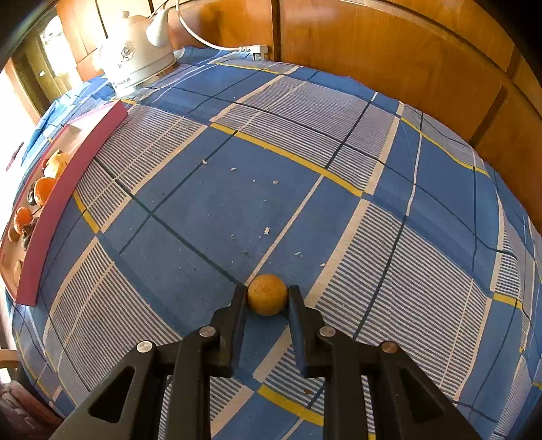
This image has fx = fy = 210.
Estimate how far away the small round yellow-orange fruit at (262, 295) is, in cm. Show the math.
Real span ≈ 2.1 cm
Edges: (247, 295), (287, 295)
Span in the image = 287 - 247 = 40 px
Depth = focal length · real span / span in the image = 210 · 2.1 / 40 = 11.0 cm
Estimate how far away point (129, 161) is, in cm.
17.4
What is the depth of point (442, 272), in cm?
12.0
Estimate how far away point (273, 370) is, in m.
0.103
